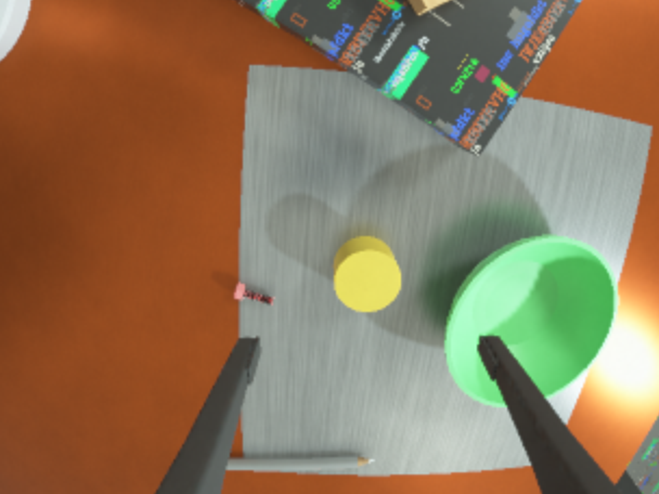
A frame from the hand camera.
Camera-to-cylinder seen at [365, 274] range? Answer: about 246 mm
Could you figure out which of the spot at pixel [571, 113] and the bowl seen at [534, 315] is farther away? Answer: the bowl seen at [534, 315]
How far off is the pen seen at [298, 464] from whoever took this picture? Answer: about 316 mm
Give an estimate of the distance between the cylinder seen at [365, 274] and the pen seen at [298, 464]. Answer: about 173 mm
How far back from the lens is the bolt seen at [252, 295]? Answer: about 269 mm
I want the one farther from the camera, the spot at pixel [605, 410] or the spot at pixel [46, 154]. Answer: the spot at pixel [605, 410]
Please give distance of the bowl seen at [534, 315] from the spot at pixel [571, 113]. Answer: about 136 mm
